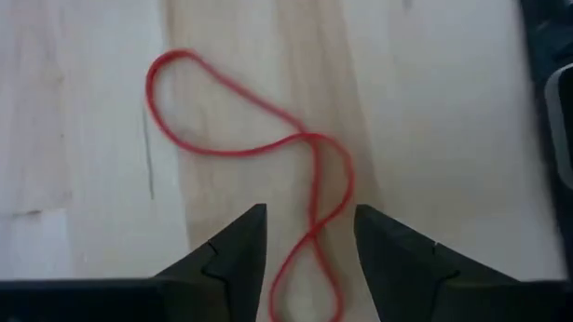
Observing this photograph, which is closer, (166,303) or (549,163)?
(166,303)

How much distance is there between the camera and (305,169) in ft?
0.37

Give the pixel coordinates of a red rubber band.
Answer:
(263, 142)

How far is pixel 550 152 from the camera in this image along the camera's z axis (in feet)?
0.38

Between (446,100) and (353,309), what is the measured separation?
0.287 feet

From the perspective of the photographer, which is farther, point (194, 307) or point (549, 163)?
point (549, 163)

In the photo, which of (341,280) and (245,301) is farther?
(341,280)

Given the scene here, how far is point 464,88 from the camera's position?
0.383 feet

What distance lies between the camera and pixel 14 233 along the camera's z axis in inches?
4.35

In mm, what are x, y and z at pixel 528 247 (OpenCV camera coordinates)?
(93, 33, 115)

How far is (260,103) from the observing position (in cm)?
11.5

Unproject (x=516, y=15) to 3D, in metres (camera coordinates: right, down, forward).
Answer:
(0.090, -0.057, 0.119)

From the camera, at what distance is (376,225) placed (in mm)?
86

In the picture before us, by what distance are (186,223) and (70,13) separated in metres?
0.09

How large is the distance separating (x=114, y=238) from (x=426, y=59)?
137mm

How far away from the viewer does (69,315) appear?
35mm

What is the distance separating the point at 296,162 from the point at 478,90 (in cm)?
7.6

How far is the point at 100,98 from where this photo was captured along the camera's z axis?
0.11 metres
